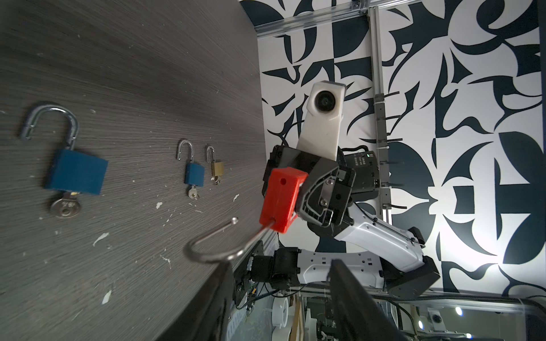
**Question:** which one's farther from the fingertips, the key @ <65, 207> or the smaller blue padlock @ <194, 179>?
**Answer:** smaller blue padlock

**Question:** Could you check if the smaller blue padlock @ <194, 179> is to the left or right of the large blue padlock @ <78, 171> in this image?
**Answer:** right

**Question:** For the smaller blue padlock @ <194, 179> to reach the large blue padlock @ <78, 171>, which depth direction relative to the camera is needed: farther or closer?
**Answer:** closer

